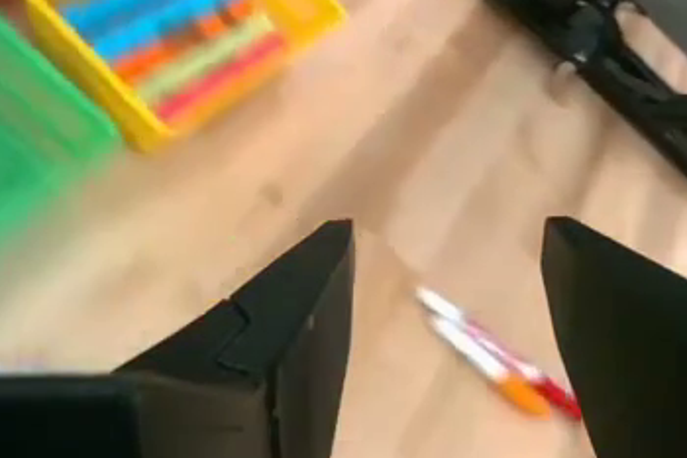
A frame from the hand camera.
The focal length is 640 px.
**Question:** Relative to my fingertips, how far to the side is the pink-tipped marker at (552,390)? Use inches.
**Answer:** 3.4 inches to the right

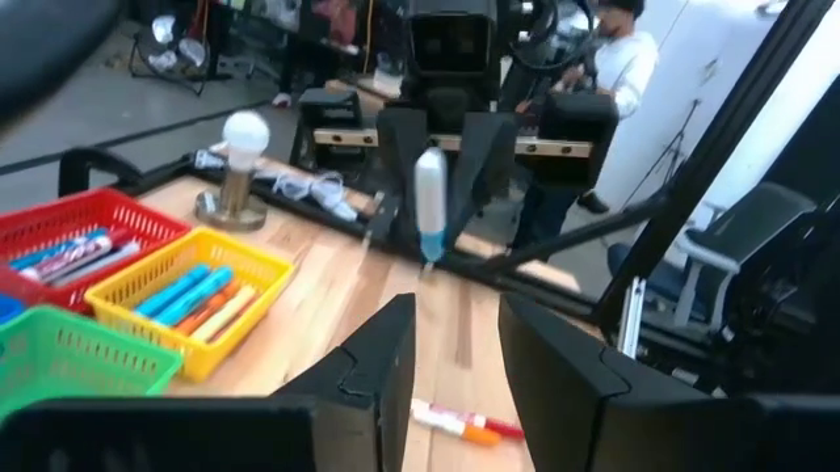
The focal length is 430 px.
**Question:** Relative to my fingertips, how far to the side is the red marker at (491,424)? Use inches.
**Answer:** 2.3 inches to the right

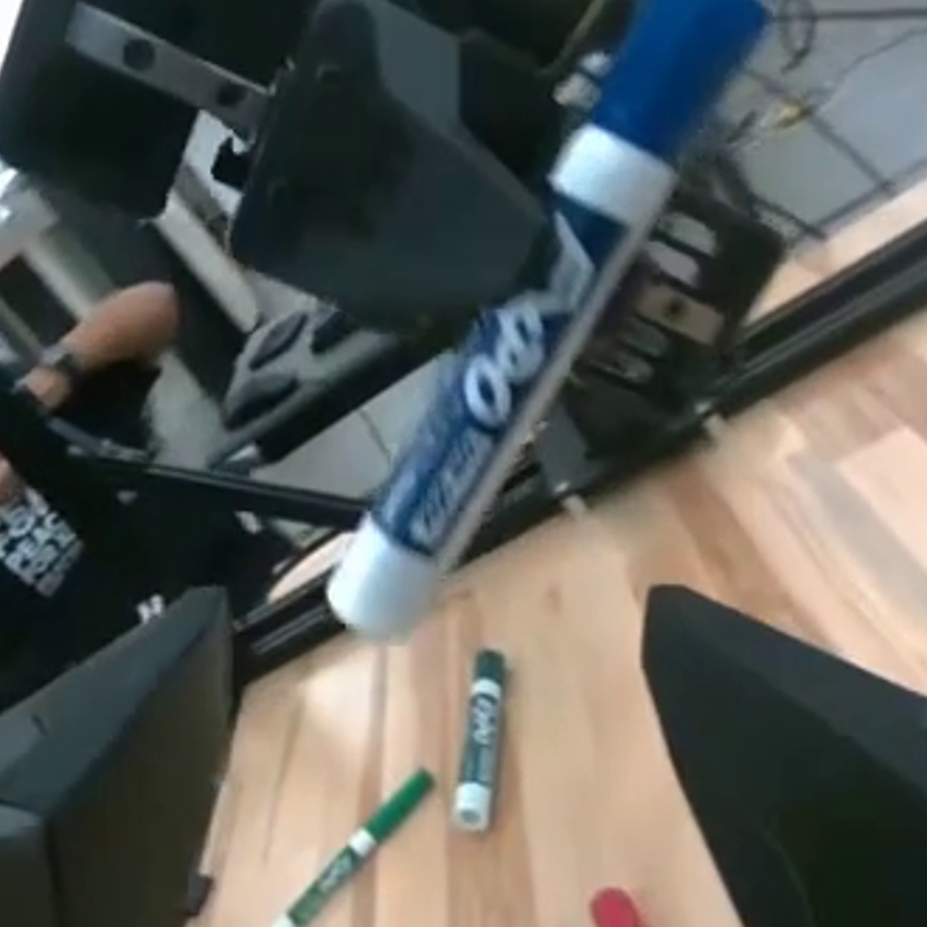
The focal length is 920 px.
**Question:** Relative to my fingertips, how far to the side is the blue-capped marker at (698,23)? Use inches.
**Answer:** 1.4 inches to the right

